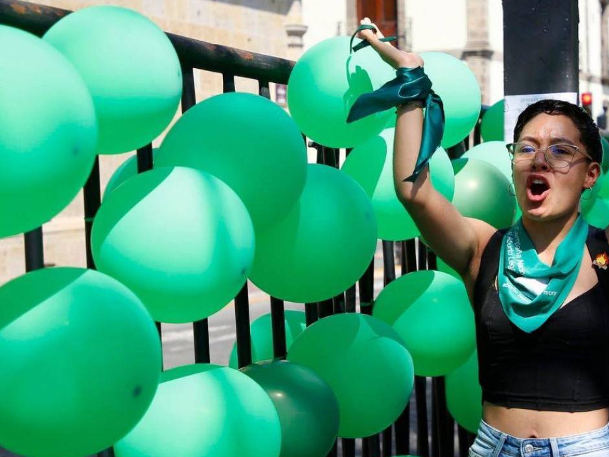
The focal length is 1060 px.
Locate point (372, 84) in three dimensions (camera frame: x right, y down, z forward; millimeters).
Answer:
(195, -414, 3052)

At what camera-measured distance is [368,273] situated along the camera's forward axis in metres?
3.74

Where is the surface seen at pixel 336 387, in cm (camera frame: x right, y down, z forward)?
(9, 45, 300)

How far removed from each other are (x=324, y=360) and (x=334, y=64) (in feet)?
2.77

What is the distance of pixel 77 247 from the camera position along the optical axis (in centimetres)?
1517

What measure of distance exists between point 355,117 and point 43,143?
1.10 m

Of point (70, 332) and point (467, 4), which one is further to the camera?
point (467, 4)

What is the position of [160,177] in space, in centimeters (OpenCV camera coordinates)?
(-31, -11, 228)

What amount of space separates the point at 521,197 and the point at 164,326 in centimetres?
1105

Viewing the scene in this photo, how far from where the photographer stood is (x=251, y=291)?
17303mm

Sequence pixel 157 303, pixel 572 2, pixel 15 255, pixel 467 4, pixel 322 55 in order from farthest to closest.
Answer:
pixel 467 4 > pixel 15 255 > pixel 572 2 > pixel 322 55 > pixel 157 303

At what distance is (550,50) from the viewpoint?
382 cm

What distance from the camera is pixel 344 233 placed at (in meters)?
2.83

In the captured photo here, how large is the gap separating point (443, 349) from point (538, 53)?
1.20m

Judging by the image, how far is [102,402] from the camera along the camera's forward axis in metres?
1.98

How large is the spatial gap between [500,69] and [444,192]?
27.9m

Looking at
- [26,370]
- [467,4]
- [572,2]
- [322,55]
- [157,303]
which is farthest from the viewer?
[467,4]

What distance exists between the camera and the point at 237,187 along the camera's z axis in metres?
2.50

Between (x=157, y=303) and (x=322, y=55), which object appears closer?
(x=157, y=303)

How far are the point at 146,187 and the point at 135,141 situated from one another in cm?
19

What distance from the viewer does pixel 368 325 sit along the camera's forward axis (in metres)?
3.07

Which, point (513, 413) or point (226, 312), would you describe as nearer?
point (513, 413)

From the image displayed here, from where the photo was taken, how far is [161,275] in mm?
2211
